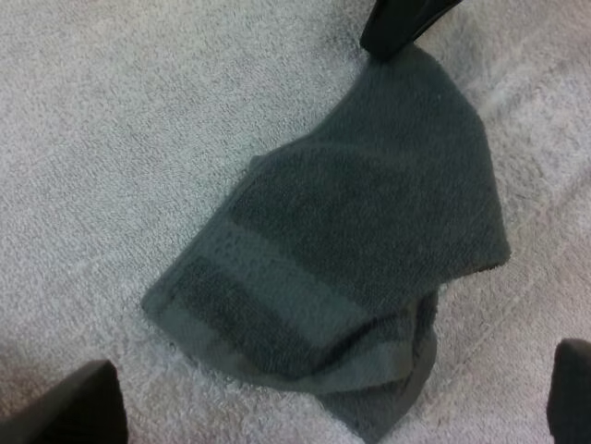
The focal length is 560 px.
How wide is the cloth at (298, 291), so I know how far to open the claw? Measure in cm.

13.4 cm

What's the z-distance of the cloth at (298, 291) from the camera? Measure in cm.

30.7 cm

